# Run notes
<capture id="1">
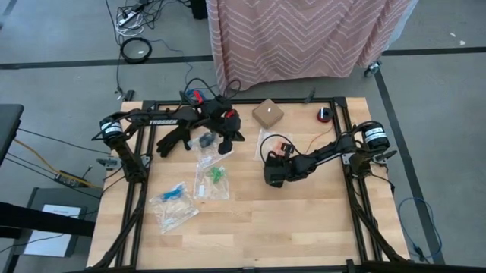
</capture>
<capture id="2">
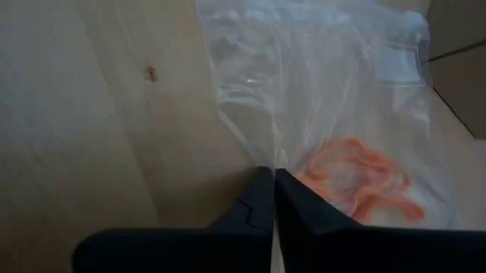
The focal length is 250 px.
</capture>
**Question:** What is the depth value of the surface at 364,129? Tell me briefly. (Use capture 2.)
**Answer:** 14.3 cm, roughly.

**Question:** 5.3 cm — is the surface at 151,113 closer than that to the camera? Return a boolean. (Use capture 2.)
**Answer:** false

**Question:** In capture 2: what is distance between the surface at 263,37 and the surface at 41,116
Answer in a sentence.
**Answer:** I'd say 9.1 cm.

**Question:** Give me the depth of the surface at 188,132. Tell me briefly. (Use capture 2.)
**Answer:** Somewhere near 9.6 cm.

